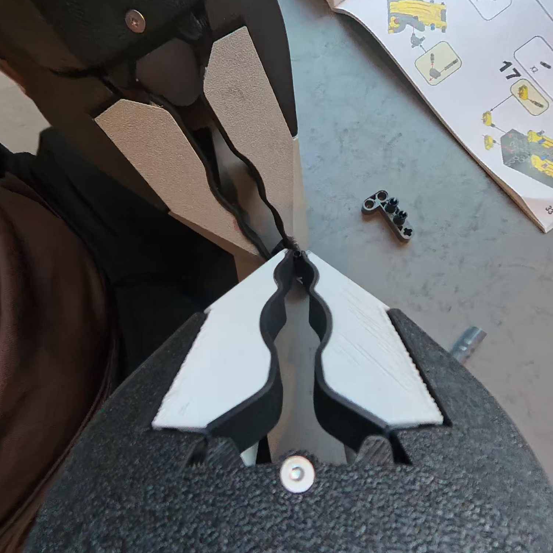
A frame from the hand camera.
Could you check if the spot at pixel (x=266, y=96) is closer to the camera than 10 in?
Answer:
yes
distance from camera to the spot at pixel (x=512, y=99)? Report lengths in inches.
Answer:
6.1 in
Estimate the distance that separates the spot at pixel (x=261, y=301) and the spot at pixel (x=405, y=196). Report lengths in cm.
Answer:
11.3 cm
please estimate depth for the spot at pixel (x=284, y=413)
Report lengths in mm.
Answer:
157 mm
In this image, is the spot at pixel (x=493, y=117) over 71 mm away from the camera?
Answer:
yes
